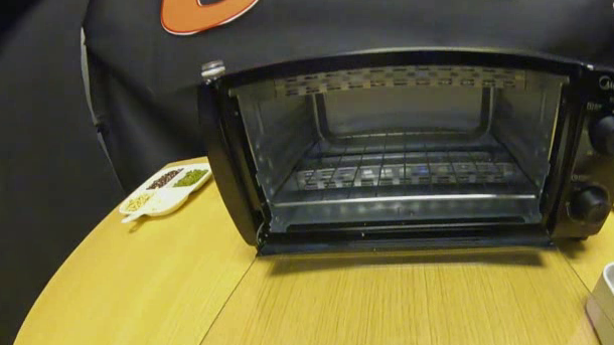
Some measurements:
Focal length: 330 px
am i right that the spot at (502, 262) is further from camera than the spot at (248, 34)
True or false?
false

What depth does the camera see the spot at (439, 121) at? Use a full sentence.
Seen from the camera, the spot at (439, 121) lies at a depth of 40cm.

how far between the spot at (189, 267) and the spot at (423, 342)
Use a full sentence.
distance from the spot at (189, 267) to the spot at (423, 342) is roughly 25cm

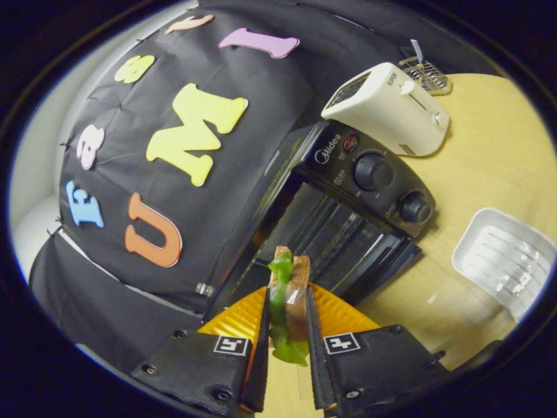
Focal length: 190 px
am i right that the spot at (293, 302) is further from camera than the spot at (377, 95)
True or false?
false

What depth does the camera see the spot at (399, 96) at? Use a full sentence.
Seen from the camera, the spot at (399, 96) lies at a depth of 16cm.

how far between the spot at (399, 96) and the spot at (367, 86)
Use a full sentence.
distance from the spot at (399, 96) to the spot at (367, 86) is roughly 5cm

